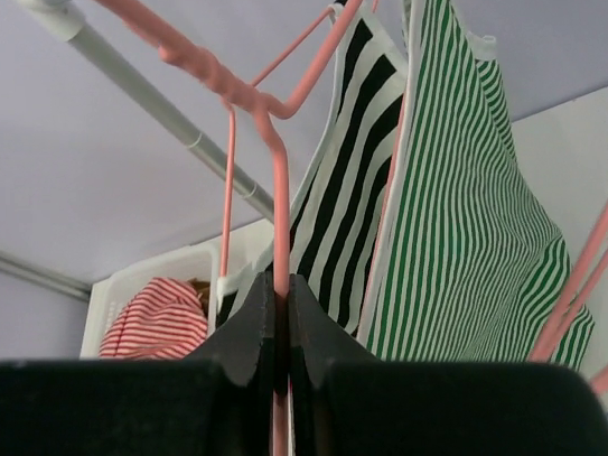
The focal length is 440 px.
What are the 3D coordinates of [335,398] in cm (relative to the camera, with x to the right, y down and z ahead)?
(0.2, 1.3, 3.4)

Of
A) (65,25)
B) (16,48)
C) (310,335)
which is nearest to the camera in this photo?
(310,335)

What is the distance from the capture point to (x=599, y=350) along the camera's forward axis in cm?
48.2

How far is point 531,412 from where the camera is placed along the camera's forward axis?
1.26 inches

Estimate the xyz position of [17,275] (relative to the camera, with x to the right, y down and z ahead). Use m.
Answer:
(-0.582, 0.096, 0.862)

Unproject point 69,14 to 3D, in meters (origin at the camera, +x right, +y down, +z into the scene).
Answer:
(-0.158, -0.145, 0.287)

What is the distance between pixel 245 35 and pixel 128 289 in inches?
20.43

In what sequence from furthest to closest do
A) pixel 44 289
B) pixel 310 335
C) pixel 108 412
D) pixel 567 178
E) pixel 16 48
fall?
pixel 44 289, pixel 567 178, pixel 16 48, pixel 310 335, pixel 108 412

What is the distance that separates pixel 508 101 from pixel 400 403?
675 mm

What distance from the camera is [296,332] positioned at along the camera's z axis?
0.096 meters

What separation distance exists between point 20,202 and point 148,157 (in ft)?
0.828

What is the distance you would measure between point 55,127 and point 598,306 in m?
0.704

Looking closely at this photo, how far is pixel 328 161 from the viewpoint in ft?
1.090

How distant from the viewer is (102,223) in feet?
2.540

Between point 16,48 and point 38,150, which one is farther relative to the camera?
point 38,150

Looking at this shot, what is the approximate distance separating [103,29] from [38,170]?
11.32 inches

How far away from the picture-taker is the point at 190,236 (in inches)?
33.11

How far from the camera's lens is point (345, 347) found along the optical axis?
0.280ft

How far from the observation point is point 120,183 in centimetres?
68.3

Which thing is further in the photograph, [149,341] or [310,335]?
[149,341]

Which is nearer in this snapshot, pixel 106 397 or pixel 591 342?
pixel 106 397

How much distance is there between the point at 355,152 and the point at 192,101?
30.9cm

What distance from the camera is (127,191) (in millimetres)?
701
